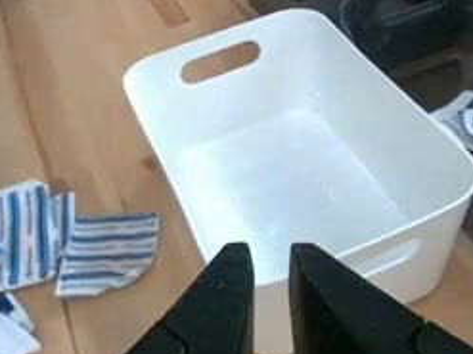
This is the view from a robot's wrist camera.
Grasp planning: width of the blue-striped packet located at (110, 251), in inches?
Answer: 2.2 in
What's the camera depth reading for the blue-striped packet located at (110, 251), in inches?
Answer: 15.4 in
